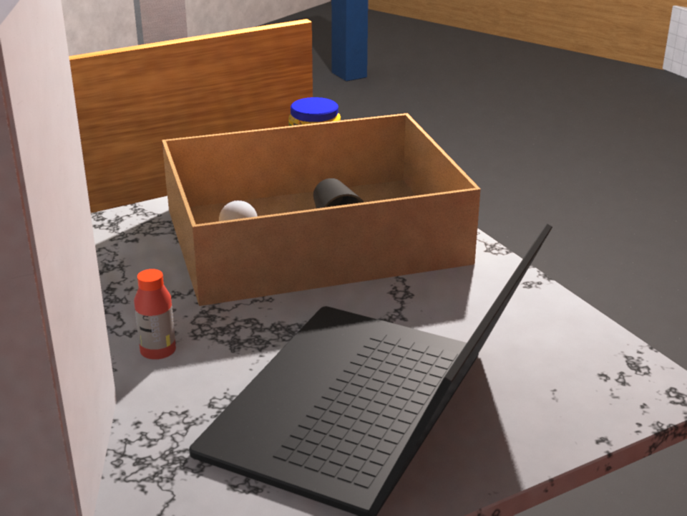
How far off is the laptop at pixel <346, 405> from the surface at <527, 150>? Give it in m.
2.54 metres
Who's farther from the camera here, the surface at <232, 77> or the bottle at pixel <154, 316>?
The surface at <232, 77>
Could you check if the surface at <89, 383> is closer to the camera than 1.3 metres? Return a boolean.
True
Given 0.5 metres, is the laptop at pixel <346, 405> nearer the camera than that? Return a boolean.
False
Give the depth of the surface at <584, 362> relative to the camera. Give it in m.
1.22 metres
